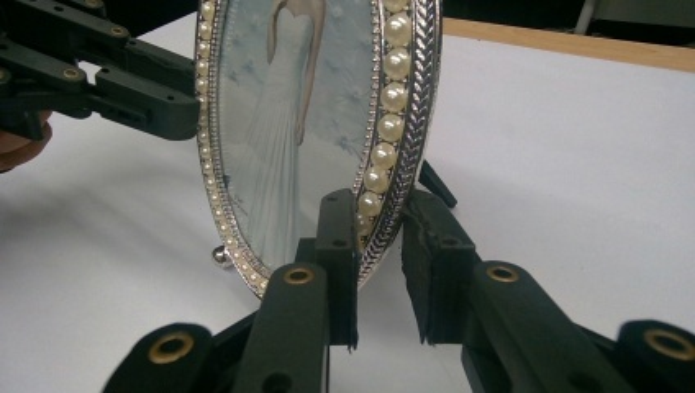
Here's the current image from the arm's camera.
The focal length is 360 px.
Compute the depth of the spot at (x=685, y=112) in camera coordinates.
25.7 centimeters
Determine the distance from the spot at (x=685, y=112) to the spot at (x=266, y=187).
30.6 centimeters
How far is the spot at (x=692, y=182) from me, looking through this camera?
21.1 centimeters
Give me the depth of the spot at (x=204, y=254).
20.5 centimeters
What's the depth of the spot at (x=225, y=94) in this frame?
15.8 centimeters
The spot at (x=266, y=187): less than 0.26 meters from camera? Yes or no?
yes
